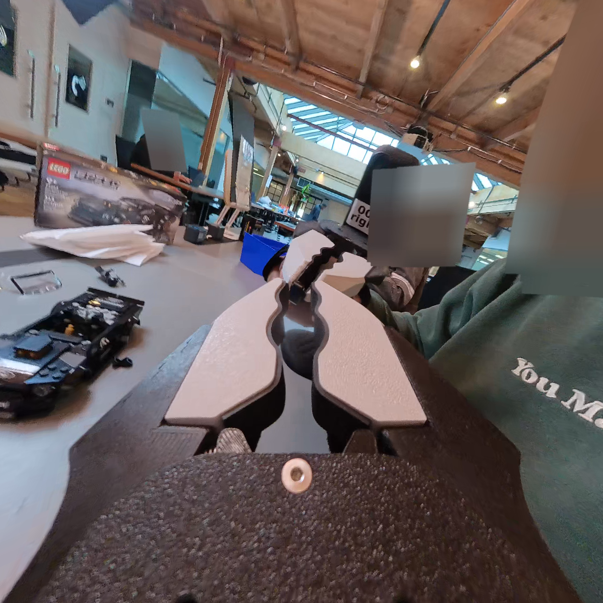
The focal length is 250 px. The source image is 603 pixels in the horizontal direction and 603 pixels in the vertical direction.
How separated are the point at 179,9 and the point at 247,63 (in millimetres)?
1214

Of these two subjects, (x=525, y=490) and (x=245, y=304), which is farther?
(x=525, y=490)

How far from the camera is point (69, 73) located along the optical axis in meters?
4.036

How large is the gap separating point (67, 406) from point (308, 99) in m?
5.663

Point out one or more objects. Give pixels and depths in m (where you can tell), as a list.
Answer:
- table (182,293): 0.461 m
- skylight strip (345,143)
- half-built black Lego car (62,342): 0.218 m

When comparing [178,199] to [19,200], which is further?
[19,200]

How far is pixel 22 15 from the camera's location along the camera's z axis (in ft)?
10.942

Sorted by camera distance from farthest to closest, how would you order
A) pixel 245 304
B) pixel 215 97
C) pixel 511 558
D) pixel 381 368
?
1. pixel 215 97
2. pixel 245 304
3. pixel 381 368
4. pixel 511 558

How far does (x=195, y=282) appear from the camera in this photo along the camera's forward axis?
53.0 cm

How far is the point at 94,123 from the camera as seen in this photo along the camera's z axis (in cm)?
465.4

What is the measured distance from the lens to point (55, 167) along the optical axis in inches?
18.08

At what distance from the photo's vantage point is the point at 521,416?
0.199 m

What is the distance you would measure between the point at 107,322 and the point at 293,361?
0.226 meters

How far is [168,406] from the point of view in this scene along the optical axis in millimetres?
65

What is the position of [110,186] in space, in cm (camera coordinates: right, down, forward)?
(-40.1, -24.1, 53.0)

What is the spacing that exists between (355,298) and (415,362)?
0.171m

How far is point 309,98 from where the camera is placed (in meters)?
4.485

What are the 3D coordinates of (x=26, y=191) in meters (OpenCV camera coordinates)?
(-3.213, -1.284, 2.960)
